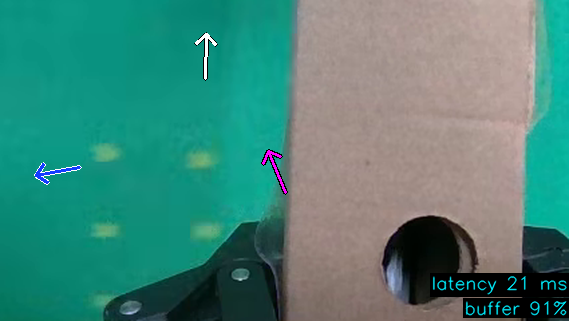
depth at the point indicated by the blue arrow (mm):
487
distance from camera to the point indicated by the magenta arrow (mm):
498
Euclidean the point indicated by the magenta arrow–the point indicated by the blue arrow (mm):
183
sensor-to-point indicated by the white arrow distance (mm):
513
